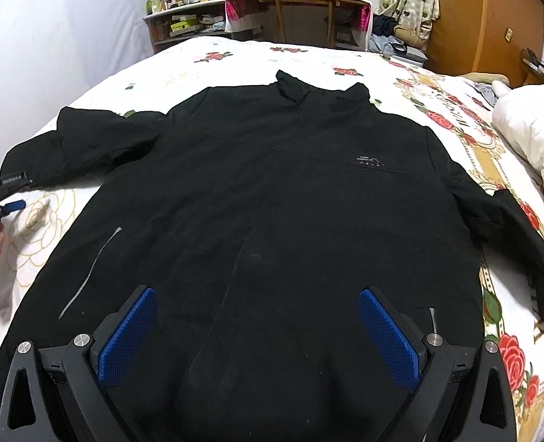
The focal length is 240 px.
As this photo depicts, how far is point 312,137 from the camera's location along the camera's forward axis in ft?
1.099

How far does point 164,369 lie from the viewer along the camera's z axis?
149mm

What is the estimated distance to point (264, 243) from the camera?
22.2cm

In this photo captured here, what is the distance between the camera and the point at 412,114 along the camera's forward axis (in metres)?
0.486

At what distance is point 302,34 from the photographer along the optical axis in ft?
4.491

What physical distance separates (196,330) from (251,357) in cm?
4.9

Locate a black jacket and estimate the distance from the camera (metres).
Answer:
[265,201], 0.255 metres

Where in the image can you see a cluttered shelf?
(179,17)

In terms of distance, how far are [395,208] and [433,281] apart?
9.4 centimetres

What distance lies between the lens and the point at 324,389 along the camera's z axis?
0.465ft

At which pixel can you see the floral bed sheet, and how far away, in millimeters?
(242, 56), 751 millimeters

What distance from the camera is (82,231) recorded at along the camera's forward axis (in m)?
0.230

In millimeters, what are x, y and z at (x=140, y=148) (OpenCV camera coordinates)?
(-192, -108, 305)

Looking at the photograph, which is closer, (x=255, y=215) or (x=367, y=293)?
(x=367, y=293)

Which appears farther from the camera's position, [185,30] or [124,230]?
[185,30]

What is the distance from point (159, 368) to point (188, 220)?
5.88 inches

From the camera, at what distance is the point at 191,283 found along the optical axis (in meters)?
0.197

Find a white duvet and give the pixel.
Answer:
(530, 134)

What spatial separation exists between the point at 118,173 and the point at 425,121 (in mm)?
656

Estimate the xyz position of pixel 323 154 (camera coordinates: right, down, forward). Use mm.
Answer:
(70, -89, 310)

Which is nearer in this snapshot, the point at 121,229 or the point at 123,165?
the point at 121,229
